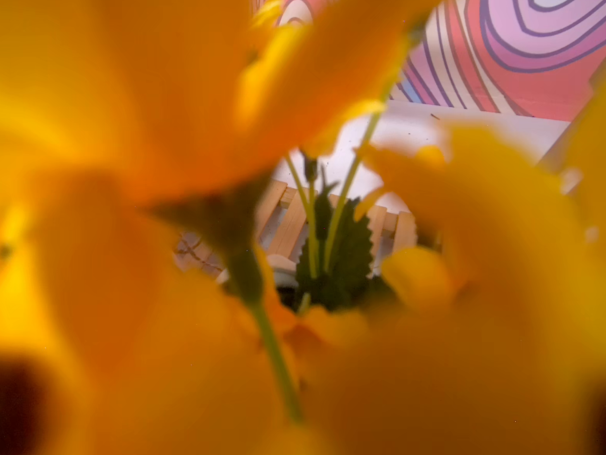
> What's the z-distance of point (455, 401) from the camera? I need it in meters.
0.073
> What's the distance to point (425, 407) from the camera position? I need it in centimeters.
7.4
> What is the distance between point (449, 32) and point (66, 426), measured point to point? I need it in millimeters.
489
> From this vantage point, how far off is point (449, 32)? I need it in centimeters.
37.0
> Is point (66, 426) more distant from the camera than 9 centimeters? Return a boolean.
False
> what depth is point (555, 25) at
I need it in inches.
13.4
